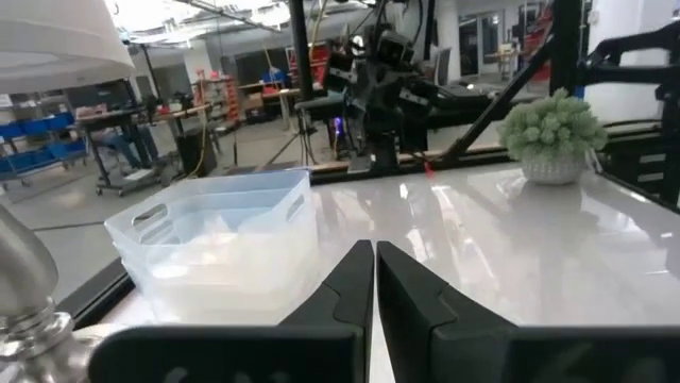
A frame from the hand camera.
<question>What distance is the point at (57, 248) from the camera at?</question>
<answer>Maybe 2.55 m.</answer>
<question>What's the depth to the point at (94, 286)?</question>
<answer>0.46 m, roughly.</answer>
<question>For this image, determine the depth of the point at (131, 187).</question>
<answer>3.43 m.</answer>
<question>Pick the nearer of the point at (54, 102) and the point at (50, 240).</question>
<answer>The point at (50, 240), I think.</answer>
